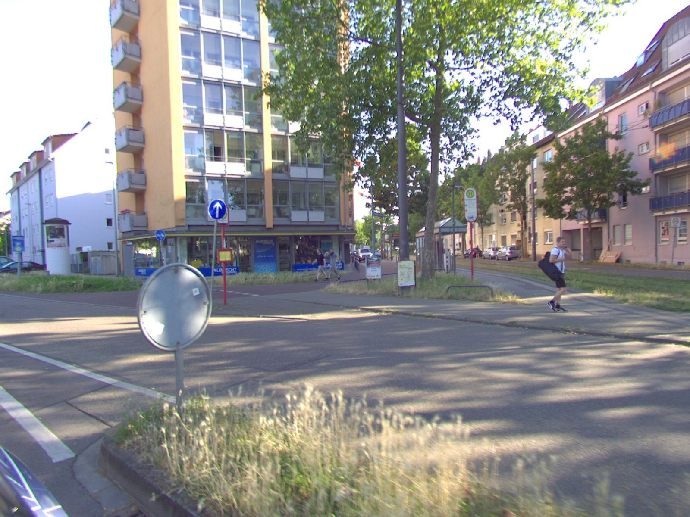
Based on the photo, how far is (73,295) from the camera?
19077mm

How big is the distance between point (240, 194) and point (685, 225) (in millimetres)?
28242

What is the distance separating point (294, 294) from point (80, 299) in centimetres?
854

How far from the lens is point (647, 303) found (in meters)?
10.6

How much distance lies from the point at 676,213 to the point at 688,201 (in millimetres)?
1848

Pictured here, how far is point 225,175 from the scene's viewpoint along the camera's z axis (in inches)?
1017

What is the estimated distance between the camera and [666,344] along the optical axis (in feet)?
20.9

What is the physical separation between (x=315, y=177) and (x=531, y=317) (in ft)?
68.5

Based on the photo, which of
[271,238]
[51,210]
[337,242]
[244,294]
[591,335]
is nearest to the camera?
[591,335]

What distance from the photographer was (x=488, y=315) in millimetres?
9463

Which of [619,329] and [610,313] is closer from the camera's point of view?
[619,329]

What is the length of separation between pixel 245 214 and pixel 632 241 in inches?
1095

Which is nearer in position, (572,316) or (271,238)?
(572,316)

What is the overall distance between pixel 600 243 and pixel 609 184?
14707 millimetres

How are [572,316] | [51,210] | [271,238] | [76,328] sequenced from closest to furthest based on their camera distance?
[572,316] → [76,328] → [271,238] → [51,210]

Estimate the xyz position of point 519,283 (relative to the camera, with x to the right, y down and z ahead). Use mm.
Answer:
(6409, 888, 15582)

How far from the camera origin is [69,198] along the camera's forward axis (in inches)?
1932

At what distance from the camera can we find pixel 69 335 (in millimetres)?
8684

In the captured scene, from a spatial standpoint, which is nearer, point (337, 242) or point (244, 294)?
point (244, 294)

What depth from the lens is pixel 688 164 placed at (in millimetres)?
25522

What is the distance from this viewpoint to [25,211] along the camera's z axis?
63.9 metres

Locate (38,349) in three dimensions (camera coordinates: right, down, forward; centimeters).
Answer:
(-500, 145, 720)

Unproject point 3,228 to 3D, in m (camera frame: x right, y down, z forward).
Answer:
(-61.31, -5.34, 79.20)
